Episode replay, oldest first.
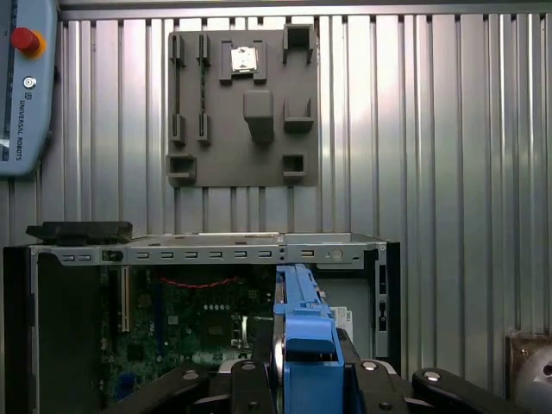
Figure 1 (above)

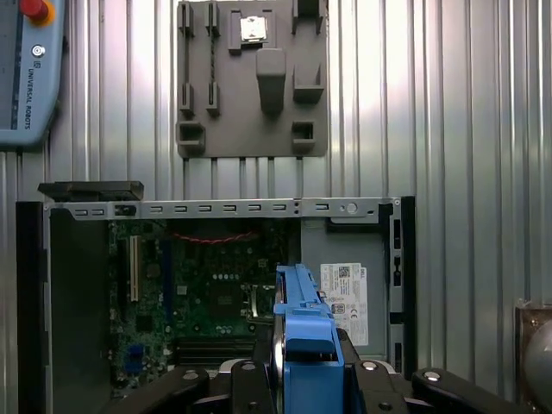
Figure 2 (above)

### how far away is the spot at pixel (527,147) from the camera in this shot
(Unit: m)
about 0.479 metres

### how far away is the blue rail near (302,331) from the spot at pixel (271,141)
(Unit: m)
about 0.378 metres

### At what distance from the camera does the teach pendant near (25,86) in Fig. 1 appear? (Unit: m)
about 0.446 metres

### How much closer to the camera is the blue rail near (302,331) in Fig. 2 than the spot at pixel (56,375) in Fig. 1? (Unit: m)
0.228 metres

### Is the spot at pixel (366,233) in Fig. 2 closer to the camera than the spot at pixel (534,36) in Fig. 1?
yes

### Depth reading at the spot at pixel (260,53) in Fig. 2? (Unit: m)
about 0.333 metres

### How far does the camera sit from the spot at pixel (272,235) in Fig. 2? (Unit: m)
about 0.458 metres

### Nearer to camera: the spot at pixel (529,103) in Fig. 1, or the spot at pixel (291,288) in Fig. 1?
the spot at pixel (291,288) in Fig. 1

